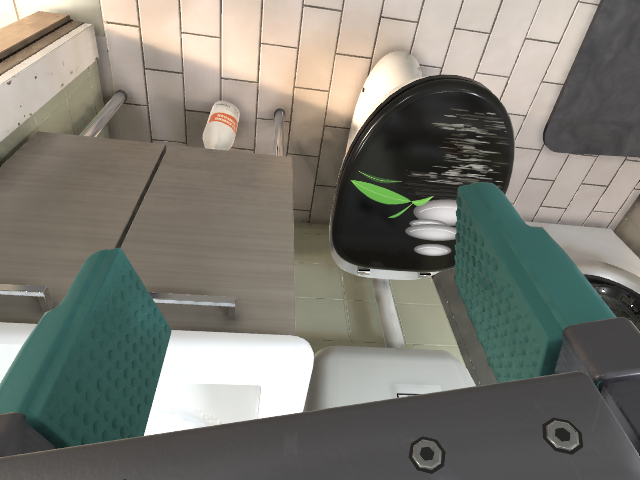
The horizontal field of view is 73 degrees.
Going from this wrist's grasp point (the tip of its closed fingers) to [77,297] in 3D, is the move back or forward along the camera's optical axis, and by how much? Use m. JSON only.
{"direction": "back", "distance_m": 0.024}

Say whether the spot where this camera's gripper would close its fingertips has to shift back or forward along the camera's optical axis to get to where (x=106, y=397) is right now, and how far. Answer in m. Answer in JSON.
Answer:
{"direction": "back", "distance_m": 0.028}

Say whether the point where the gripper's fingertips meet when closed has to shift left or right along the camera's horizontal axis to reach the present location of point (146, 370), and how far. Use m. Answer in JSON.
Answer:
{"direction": "left", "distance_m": 0.044}

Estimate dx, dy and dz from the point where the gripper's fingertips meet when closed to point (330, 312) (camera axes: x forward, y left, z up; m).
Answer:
(1.064, -0.036, -0.194)

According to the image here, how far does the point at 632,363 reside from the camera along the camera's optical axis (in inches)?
2.66

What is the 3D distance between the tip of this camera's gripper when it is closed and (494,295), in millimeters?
56

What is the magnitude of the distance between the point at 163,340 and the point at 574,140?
1.53 metres

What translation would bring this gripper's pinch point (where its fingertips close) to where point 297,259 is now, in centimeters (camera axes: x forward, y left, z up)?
(121.9, 6.4, -5.3)

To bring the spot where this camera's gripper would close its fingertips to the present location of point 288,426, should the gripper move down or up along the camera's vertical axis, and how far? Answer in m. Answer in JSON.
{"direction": "down", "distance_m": 0.020}

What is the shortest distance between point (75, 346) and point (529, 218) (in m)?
1.68

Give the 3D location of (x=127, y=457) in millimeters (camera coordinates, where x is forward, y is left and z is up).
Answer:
(65, 29, -33)

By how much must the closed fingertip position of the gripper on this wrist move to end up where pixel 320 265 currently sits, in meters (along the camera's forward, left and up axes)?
(1.213, -0.008, -0.072)

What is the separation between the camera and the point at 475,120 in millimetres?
817

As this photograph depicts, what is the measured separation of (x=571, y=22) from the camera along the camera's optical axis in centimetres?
115.0

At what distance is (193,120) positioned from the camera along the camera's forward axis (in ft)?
4.12

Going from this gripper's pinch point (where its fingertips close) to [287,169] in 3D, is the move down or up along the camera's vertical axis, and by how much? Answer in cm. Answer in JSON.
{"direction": "up", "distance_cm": 15.0}

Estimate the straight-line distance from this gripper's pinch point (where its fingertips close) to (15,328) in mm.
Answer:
475

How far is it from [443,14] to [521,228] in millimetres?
1208

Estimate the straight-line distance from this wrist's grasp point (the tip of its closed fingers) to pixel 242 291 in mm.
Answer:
469

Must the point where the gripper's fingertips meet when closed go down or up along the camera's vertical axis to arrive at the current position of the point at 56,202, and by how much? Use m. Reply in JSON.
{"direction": "up", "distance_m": 0.067}
